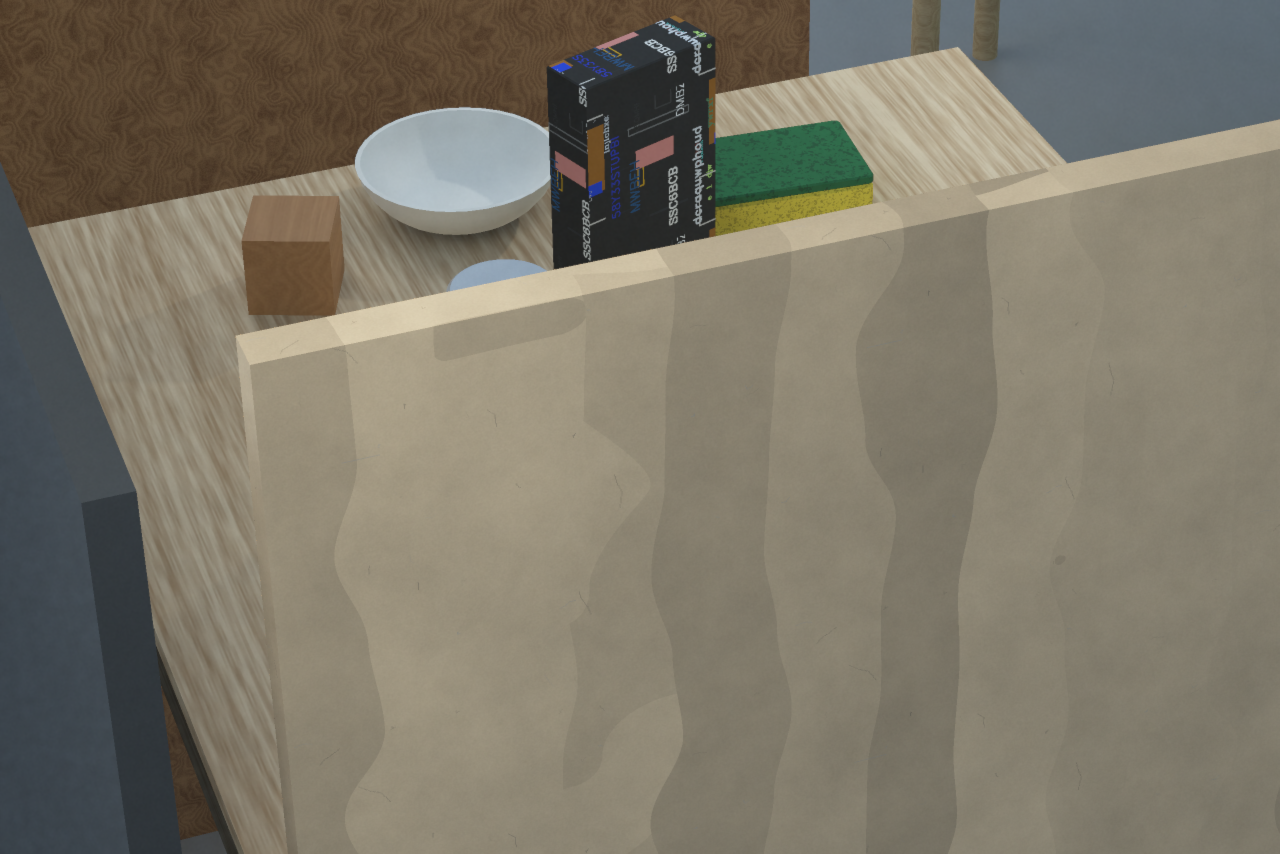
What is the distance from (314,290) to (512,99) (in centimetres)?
52.4

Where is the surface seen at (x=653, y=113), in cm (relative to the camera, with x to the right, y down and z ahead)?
(0.7, -17.1, 180.6)

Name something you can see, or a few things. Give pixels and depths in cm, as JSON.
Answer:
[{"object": "sponge", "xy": [788, 176], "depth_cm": 196.0}, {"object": "cube", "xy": [293, 255], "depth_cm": 187.8}]

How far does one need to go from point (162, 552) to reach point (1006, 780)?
51.4cm

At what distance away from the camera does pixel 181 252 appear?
195.9 centimetres

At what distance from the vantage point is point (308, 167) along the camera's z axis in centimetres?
235.3

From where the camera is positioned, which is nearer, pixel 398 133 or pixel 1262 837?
pixel 1262 837

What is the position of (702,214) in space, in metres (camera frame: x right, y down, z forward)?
(0.035, -0.120, 1.868)

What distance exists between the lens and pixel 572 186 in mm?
1811

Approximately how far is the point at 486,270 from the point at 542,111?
0.702 meters

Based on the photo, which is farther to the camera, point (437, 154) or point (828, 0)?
point (828, 0)

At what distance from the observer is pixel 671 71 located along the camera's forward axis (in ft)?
5.905

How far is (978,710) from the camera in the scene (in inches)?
54.47

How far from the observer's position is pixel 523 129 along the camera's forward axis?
2.011 metres

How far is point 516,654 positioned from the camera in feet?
4.192

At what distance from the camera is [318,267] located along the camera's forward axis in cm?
188.2

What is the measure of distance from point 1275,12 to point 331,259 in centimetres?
212.4

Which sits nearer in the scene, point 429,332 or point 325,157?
point 429,332
